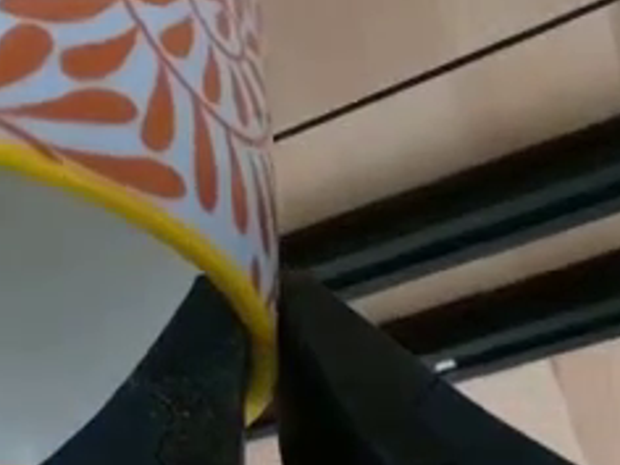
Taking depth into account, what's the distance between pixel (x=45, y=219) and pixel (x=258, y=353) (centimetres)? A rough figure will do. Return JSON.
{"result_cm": 6}
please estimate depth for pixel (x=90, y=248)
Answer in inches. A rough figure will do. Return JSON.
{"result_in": 5}
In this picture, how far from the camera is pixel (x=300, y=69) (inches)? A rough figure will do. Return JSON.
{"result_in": 8}
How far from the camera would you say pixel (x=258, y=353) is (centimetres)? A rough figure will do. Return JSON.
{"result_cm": 9}
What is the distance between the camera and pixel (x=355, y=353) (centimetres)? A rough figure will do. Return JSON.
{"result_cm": 8}
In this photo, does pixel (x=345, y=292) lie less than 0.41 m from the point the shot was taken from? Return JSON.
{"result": true}
